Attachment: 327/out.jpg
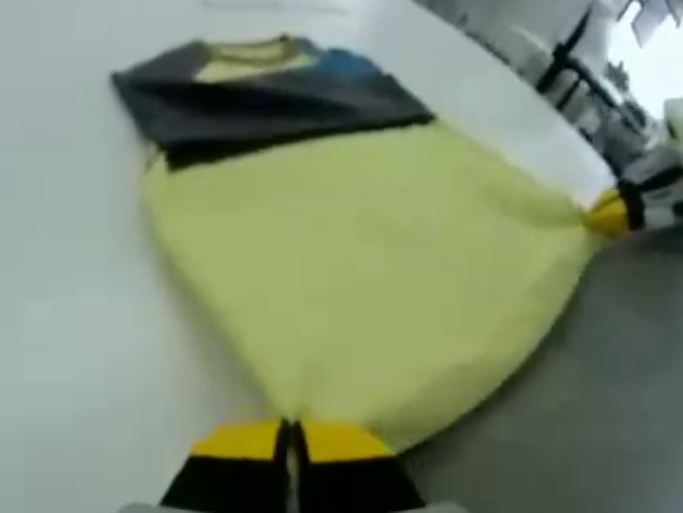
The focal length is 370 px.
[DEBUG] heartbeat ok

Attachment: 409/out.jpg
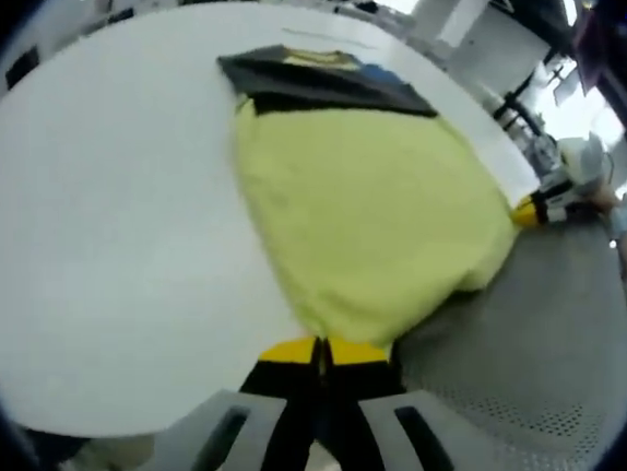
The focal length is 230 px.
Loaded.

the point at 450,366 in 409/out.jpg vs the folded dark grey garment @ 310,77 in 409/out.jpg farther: The folded dark grey garment @ 310,77 in 409/out.jpg.
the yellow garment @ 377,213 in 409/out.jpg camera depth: 16.6 cm.
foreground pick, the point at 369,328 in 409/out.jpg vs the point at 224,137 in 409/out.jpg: The point at 369,328 in 409/out.jpg.
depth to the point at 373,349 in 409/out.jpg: 9.5 cm.
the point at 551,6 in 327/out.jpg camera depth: 298.8 cm.
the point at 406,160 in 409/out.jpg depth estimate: 21.2 cm.
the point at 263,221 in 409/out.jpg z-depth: 14.1 cm.
